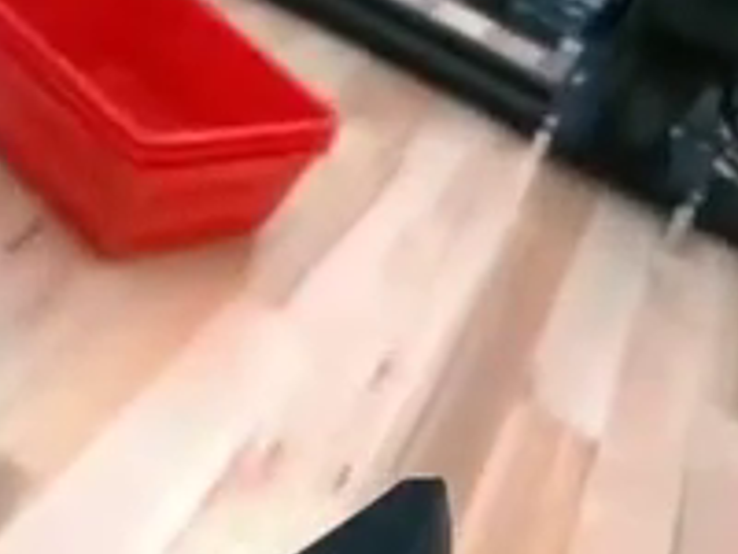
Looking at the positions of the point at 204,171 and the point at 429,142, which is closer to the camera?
the point at 204,171

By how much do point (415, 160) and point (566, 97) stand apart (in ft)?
0.570

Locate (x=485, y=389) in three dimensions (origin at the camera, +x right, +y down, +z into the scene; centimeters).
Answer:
(5.5, 5.2, 55.1)

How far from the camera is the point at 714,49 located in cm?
76.2

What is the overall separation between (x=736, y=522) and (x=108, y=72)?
378 millimetres

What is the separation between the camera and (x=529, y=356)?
23.22 inches

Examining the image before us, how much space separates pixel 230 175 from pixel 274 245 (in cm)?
7.4

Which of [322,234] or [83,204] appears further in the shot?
[322,234]

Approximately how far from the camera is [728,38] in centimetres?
74.2

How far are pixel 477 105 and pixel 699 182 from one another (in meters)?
0.162

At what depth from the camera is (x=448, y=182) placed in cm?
71.3

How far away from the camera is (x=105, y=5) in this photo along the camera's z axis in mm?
616

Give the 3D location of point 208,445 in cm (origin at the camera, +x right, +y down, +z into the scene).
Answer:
(-5.7, 6.2, 45.5)

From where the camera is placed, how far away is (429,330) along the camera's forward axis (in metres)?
0.576

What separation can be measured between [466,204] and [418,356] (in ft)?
0.558

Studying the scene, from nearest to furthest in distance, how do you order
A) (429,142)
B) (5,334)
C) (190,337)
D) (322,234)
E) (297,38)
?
(5,334) → (190,337) → (322,234) → (429,142) → (297,38)

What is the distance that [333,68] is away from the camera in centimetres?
78.9

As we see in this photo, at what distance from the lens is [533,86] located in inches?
33.62

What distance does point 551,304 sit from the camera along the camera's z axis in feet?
2.102

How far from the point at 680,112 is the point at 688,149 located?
0.029 m

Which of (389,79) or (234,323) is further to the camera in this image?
(389,79)

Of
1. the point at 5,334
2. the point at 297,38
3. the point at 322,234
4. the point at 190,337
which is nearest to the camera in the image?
the point at 5,334

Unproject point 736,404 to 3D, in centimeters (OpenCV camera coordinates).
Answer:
(20.0, 6.9, 62.9)
